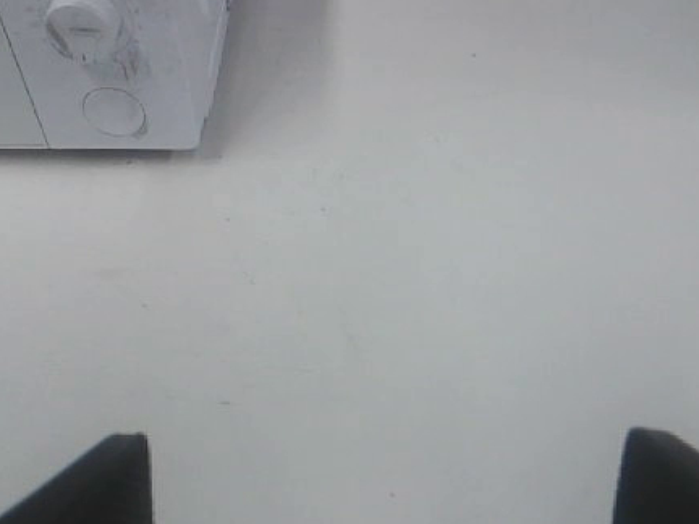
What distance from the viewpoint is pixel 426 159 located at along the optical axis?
538 mm

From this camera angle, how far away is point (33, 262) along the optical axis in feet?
1.576

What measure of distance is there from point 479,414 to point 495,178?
180 mm

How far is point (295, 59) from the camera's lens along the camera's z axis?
2.012ft

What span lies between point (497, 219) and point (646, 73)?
199 millimetres

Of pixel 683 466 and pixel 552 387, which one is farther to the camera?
pixel 552 387

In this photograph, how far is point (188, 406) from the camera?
0.413 meters

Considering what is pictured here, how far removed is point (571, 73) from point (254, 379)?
1.126ft

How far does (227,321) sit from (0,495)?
0.138 m

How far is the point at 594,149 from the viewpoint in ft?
1.780

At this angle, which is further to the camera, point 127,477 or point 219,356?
point 219,356

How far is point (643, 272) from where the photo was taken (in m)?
0.468

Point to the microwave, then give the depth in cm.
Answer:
(47, 28), 43.6 cm

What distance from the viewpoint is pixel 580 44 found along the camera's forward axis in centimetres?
62.5

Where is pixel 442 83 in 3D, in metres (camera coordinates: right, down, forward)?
(0.068, -0.131, 0.593)

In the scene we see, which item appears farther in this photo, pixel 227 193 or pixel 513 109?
pixel 513 109

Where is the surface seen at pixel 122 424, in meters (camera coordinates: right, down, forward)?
(-0.113, 0.081, 0.407)

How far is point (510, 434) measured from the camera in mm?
398
